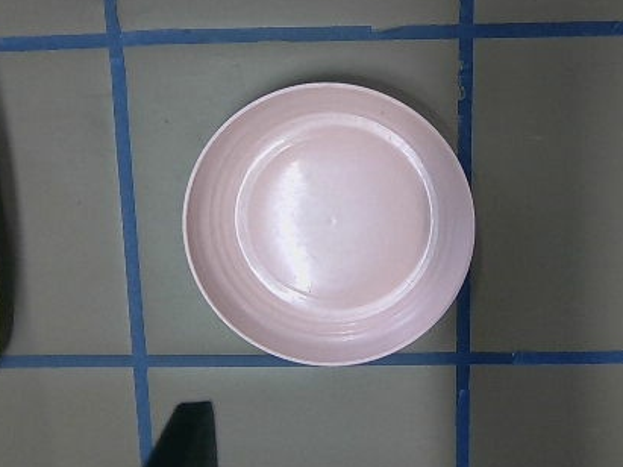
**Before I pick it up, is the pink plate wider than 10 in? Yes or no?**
No

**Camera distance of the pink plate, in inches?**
20.0

